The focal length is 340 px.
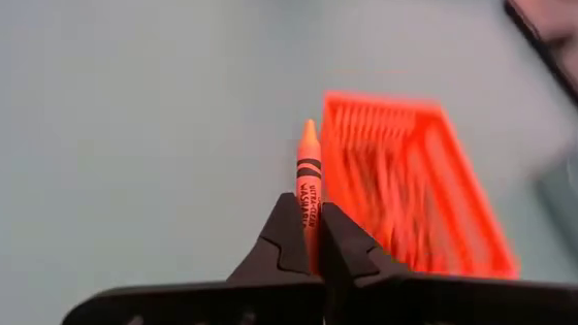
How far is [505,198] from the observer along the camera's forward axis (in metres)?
0.34

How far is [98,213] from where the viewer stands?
0.23 meters

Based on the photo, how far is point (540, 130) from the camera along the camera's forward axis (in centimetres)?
42.9

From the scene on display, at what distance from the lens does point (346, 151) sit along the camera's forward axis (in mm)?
301

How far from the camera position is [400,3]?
20.28 inches

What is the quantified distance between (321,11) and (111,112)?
0.30 meters

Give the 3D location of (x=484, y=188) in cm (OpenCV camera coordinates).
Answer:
(19.9, 2.6, 34.4)

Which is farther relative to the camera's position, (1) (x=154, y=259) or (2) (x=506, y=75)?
(2) (x=506, y=75)

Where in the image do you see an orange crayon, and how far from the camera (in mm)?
(308,170), 110 mm

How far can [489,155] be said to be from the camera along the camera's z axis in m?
0.38

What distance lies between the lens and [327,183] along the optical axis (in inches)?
9.94

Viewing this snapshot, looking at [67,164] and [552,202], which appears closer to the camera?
[67,164]

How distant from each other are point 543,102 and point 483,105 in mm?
117

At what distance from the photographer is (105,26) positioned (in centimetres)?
32.4

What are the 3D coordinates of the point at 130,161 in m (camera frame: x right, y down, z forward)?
(-0.122, -0.001, 0.254)

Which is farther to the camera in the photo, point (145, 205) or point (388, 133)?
point (388, 133)

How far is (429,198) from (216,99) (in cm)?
20.9

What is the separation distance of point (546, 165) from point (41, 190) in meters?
0.50
